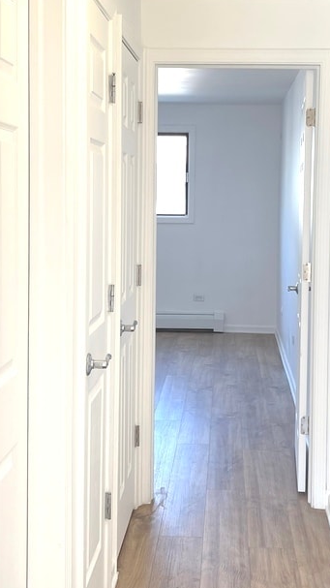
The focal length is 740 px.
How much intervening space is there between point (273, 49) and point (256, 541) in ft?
6.86

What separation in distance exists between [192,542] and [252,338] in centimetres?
441

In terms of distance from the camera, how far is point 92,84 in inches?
86.4

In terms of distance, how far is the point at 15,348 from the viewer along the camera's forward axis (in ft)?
6.04

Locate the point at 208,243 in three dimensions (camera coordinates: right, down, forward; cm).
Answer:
(46, -53, 767)

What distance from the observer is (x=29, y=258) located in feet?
6.23

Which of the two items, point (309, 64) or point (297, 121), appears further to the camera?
point (297, 121)

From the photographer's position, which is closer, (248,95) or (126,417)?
(126,417)

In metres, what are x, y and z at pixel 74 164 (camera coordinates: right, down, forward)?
(-0.24, -0.35, 1.95)

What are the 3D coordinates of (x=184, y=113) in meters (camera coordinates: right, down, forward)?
(0.20, -1.86, 7.51)

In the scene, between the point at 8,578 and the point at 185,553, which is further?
the point at 185,553

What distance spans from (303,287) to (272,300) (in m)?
4.27

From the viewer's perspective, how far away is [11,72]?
1700mm

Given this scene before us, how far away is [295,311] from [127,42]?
2.91 metres

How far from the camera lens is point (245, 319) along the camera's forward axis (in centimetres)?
772

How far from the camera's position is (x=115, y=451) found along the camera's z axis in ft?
8.93

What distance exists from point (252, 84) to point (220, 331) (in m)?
2.71

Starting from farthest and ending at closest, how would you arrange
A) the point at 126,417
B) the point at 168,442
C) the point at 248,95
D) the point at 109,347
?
1. the point at 248,95
2. the point at 168,442
3. the point at 126,417
4. the point at 109,347

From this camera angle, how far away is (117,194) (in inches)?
103

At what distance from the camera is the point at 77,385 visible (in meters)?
2.07

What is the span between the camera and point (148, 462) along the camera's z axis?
11.4 feet

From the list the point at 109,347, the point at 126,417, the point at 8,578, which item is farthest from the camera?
the point at 126,417

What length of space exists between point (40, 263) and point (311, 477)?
81.1 inches
